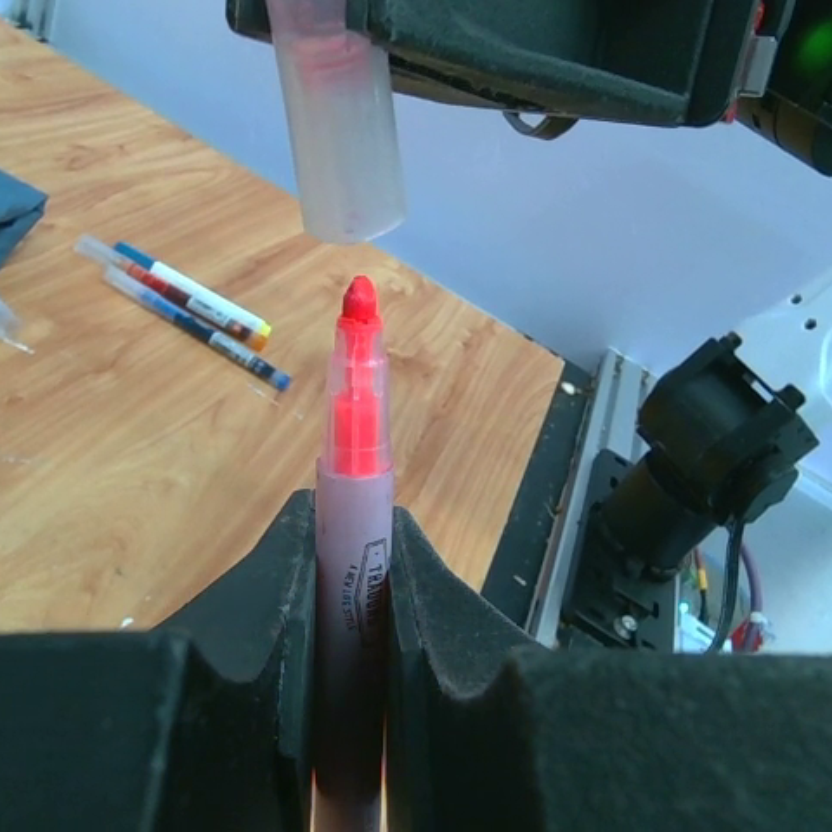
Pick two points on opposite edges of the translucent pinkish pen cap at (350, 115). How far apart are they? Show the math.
Actual span ≈ 1.2 cm
Opposite edges: (290, 125), (393, 108)
Apparent span = √((393 - 290)² + (125 - 108)²) = 104 px
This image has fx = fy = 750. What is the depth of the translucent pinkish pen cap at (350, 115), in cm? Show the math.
Distance = focal length · actual span / apparent span = 750 · 1.2 / 104 = 8.7 cm
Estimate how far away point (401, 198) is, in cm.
9.2
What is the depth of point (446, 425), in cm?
53.5
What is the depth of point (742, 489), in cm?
42.2
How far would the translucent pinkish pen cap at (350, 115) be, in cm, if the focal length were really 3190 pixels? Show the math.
Distance = focal length · actual span / apparent span = 3190 · 1.2 / 104 = 36.8 cm
